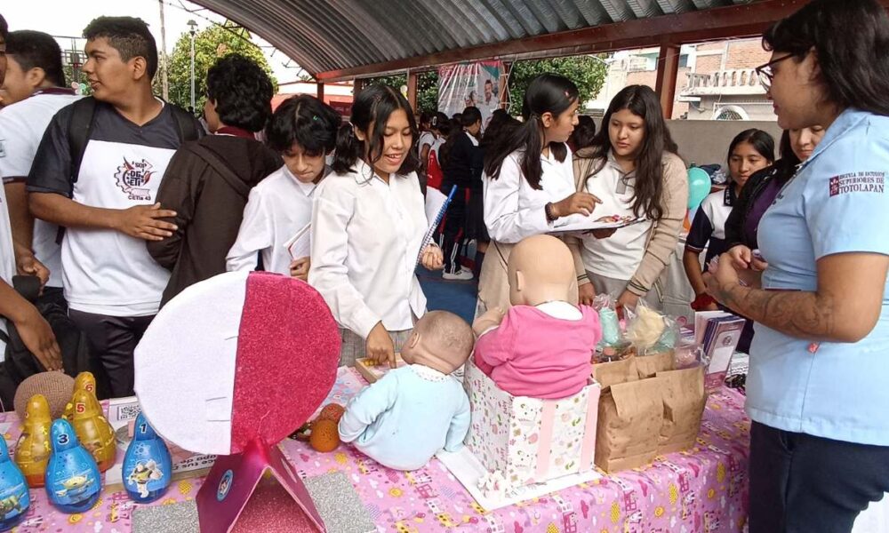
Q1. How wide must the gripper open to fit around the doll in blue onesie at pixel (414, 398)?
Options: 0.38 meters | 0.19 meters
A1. 0.19 meters

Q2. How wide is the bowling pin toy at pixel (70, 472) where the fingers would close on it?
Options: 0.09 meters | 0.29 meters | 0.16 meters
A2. 0.09 meters

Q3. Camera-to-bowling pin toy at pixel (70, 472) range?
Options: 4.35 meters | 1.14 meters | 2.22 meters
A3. 1.14 meters

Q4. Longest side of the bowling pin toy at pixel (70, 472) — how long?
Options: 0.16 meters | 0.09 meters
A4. 0.16 meters

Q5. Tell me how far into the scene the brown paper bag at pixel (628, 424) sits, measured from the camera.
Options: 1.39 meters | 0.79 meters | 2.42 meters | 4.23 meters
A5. 1.39 meters

